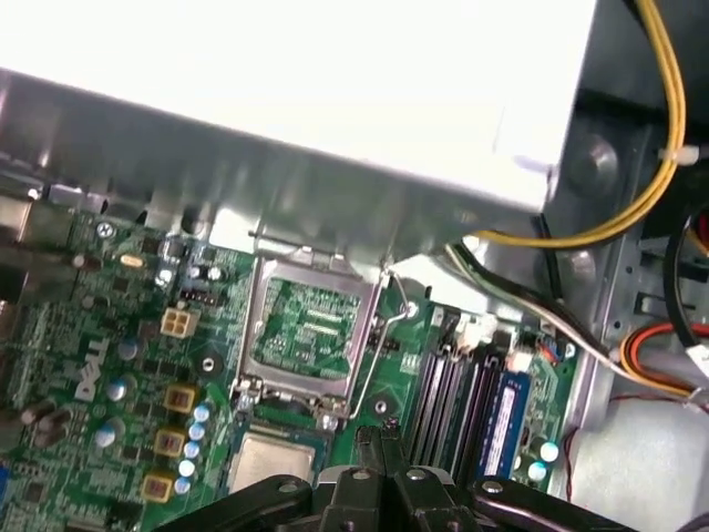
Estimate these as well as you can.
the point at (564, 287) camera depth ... 20.8 cm
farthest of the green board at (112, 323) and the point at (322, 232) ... the green board at (112, 323)
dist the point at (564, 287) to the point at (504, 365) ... 5.8 cm
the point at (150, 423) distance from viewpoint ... 18.3 cm
